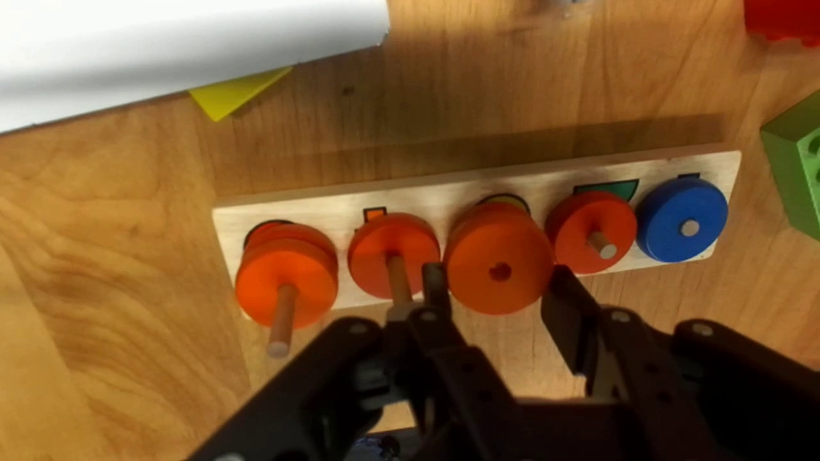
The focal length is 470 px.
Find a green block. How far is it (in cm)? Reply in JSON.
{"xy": [790, 133], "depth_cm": 18.9}
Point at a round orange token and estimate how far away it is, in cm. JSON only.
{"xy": [500, 264], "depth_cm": 16.5}
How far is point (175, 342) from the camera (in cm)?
21.4
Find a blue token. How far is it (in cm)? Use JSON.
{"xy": [681, 212], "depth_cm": 18.5}
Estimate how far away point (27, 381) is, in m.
0.214
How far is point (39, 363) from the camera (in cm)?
21.0
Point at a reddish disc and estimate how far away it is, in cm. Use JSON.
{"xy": [397, 234], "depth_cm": 17.7}
